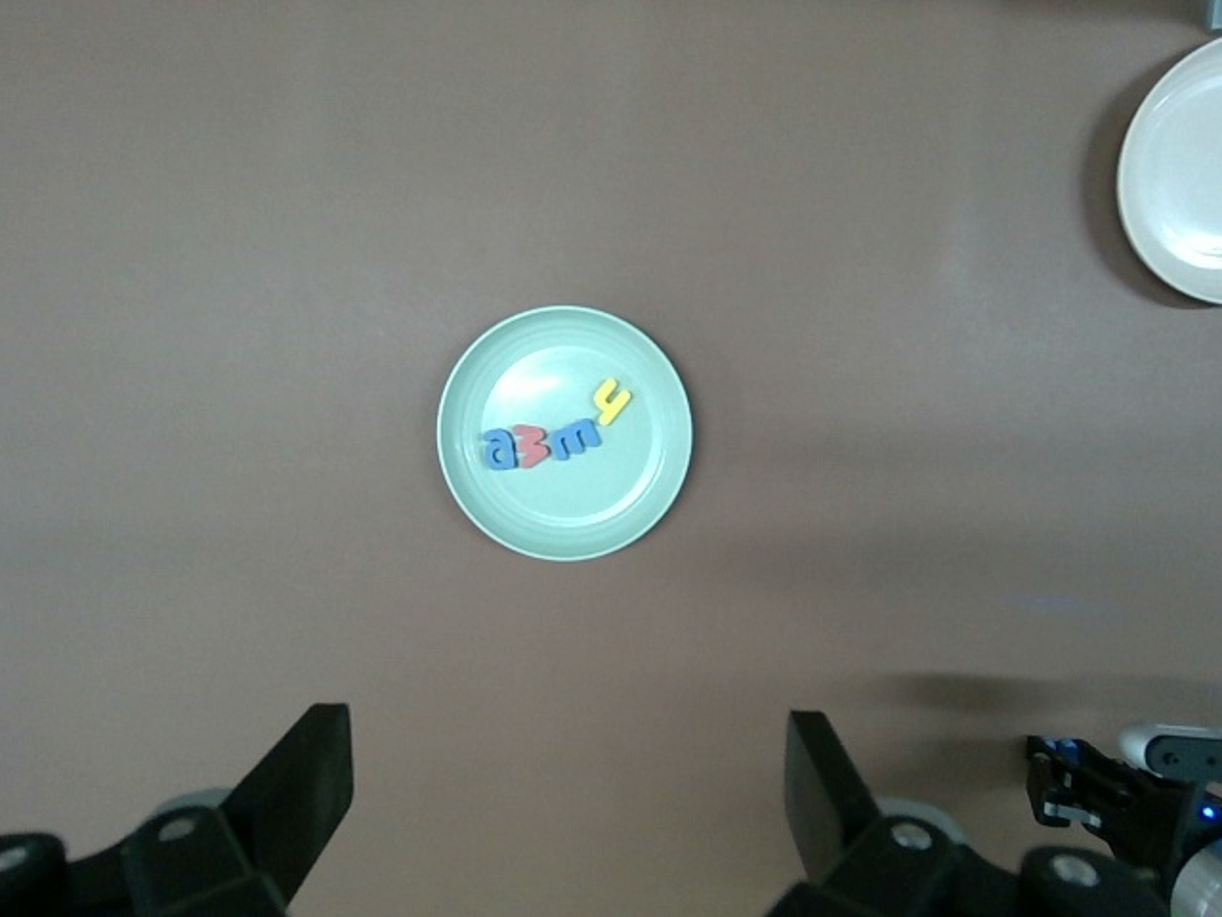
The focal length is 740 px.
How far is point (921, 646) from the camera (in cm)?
62.0
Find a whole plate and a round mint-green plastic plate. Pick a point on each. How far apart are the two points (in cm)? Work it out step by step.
Whole plate: pixel (1169, 180), depth ≈ 56.8 cm
Round mint-green plastic plate: pixel (608, 478), depth ≈ 59.9 cm
Gap across the image ≈ 49.2 cm
Depth gap = 59.9 - 56.8 = 3.1 cm
Total distance = √(gap across the image² + depth gap²) = √(49.2² + 3.1²) = 49.3 cm
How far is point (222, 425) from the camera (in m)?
0.61
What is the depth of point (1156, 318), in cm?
58.7
